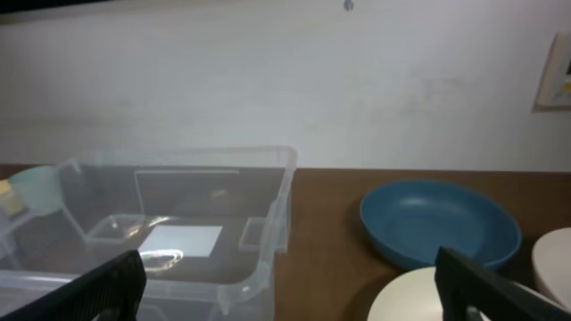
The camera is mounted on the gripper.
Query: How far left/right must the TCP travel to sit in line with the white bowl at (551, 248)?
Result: Right: 33.8 cm.
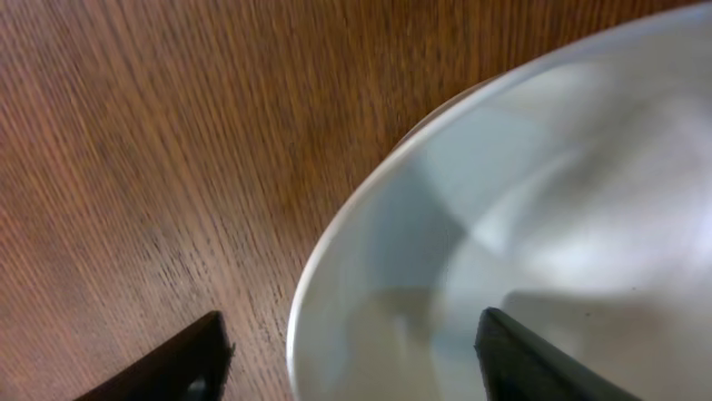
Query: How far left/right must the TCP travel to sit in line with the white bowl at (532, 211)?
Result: Right: 4.7 cm.
